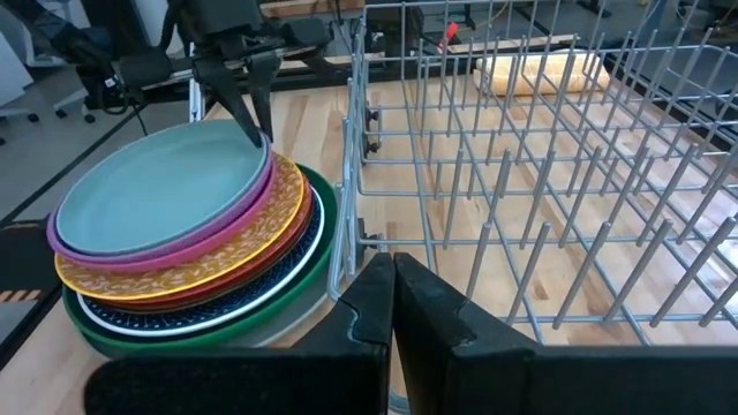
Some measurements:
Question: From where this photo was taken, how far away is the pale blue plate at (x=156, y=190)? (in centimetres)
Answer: 36.1 cm

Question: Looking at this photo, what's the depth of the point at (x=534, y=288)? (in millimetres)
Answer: 310 mm

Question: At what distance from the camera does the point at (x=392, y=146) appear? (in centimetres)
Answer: 51.8 cm

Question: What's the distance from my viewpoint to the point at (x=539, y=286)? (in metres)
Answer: 0.311 m

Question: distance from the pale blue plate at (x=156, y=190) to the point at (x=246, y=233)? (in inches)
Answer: 5.0 in

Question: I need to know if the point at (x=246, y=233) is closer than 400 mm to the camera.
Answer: Yes

